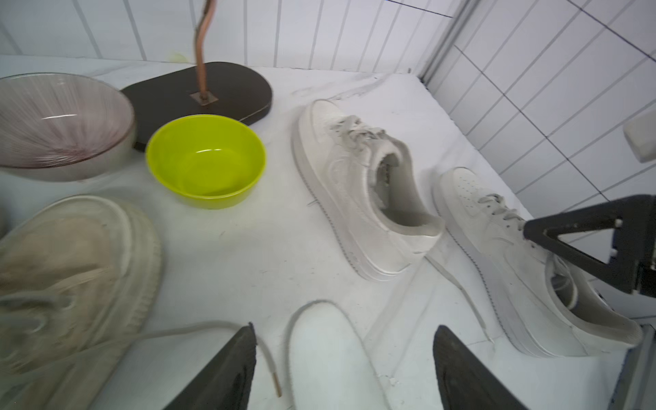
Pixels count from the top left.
Q: To give the white sneaker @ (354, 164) more sideways clearance from the shoe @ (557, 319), which way should the white sneaker be slid in the image, left or right?
A: Left
Q: A point one quarter of the way from the shoe toward the white sneaker lies on which side of the shoe, left or right?
A: Left
Q: Does a band rising from the image's bottom edge touch the white sneaker before it touches the shoe?
A: No
